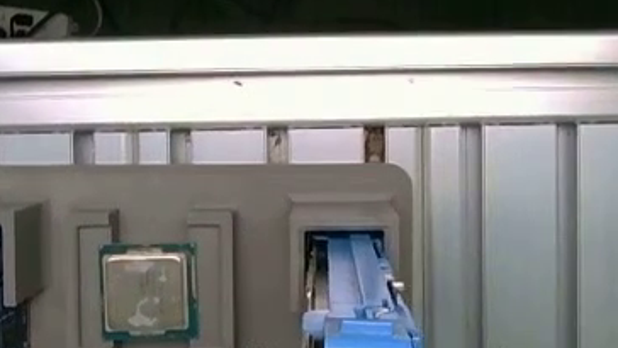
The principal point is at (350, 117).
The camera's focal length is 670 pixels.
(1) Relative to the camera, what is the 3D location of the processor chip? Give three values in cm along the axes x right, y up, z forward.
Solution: (-7.6, -6.7, 25.6)
